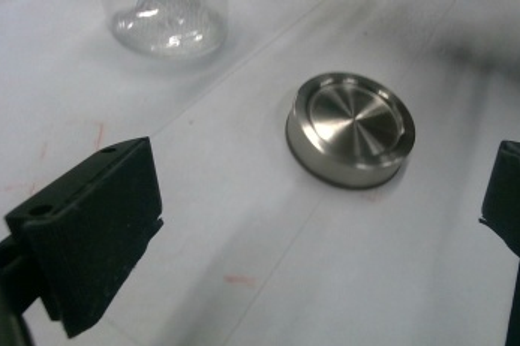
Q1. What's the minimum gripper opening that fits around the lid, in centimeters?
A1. 6.8 cm

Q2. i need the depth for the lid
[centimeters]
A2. 18.0 cm

